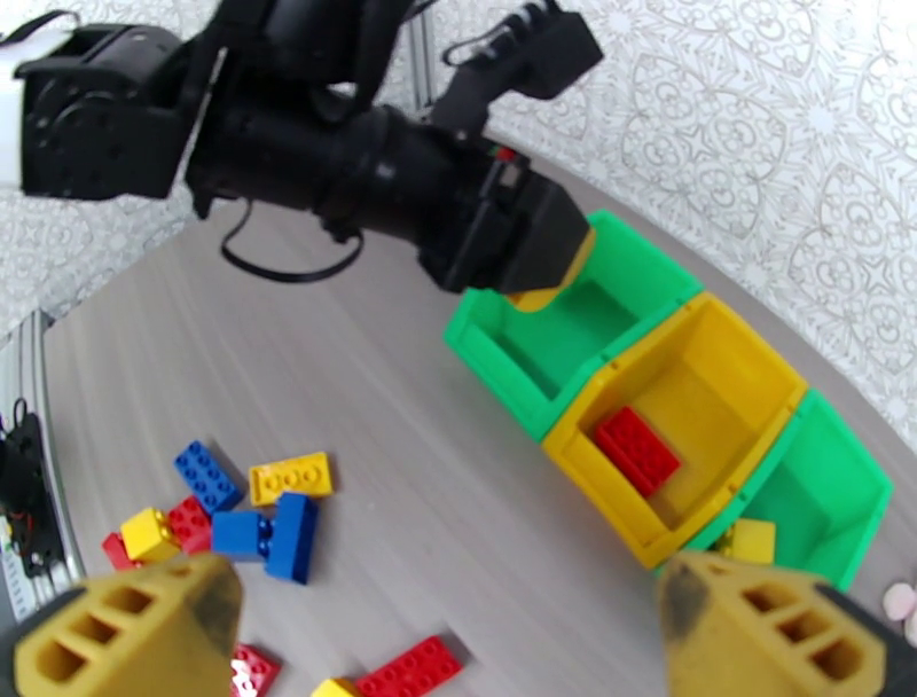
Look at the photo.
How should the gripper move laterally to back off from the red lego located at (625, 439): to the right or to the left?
Left.
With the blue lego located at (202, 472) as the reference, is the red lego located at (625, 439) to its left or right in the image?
Right.
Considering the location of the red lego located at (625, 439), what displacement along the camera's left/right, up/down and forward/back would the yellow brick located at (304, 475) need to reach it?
9.4 inches right, 1.1 inches up, 0.4 inches back.
